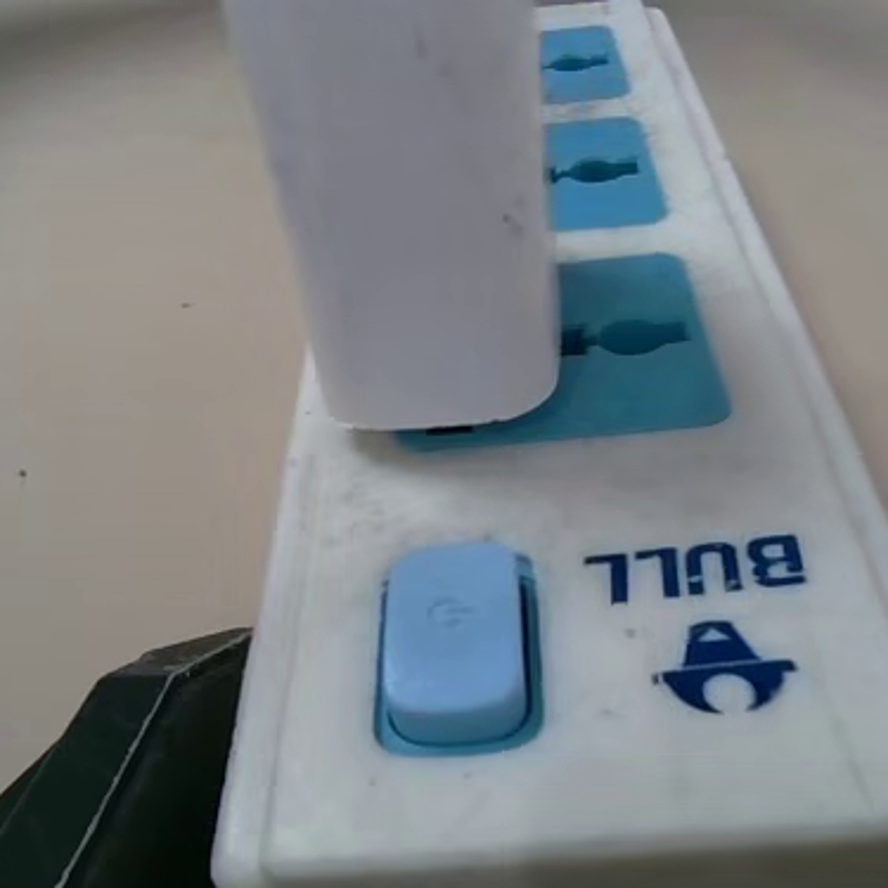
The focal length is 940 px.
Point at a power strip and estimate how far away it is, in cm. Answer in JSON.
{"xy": [607, 728], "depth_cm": 6.7}
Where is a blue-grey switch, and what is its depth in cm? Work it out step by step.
Pixel: (453, 680)
Edge pixels: (382, 648), (524, 640)
Span in the image = sqrt((524 - 382)^2 + (648 - 640)^2) = 142 px
True span: about 1.1 cm
Distance from the camera = focal length * true span / span in the image = 940 * 1.1 / 142 = 7.3 cm
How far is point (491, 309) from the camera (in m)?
0.079
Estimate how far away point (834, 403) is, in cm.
8.8
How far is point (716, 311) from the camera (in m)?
0.099
